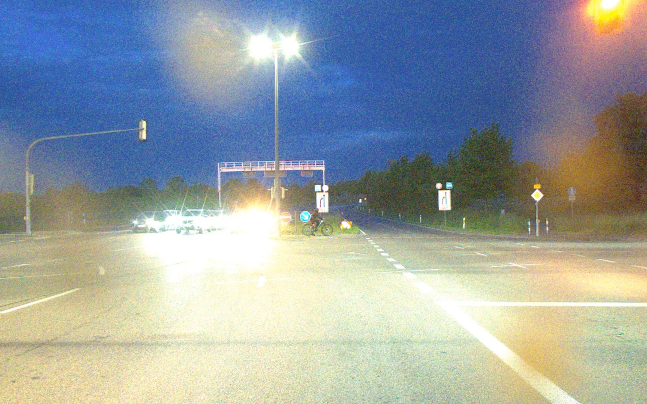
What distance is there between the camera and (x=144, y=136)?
42.7 meters

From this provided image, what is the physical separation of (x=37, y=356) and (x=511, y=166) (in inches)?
2565

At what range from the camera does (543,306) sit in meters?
11.4

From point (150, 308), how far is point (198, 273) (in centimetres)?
646

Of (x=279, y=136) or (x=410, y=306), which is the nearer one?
(x=410, y=306)

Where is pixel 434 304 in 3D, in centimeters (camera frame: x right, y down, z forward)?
(189, 167, 1171)

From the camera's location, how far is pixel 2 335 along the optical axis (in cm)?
872

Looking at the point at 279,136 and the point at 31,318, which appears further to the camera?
the point at 279,136

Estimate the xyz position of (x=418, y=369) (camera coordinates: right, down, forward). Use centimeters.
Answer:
(94, 159, 684)

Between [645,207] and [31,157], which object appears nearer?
[31,157]

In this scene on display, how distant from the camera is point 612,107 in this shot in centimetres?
5497

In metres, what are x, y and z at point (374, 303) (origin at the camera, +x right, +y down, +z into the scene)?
(0.87, 1.66, 11.76)

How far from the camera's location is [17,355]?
755cm

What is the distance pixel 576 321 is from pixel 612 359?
2.59m

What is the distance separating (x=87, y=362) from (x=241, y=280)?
8.63 metres

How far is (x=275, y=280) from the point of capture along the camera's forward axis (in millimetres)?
16017

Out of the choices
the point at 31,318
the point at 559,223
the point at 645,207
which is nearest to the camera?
the point at 31,318

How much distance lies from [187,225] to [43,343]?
41134 millimetres

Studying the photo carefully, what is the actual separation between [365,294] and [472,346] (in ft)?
17.3

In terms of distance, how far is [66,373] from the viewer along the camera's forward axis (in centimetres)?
672

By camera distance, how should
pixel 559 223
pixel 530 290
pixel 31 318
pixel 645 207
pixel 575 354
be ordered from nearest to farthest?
pixel 575 354 < pixel 31 318 < pixel 530 290 < pixel 559 223 < pixel 645 207

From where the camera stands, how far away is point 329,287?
14539 mm

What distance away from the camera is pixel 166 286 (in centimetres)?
1457
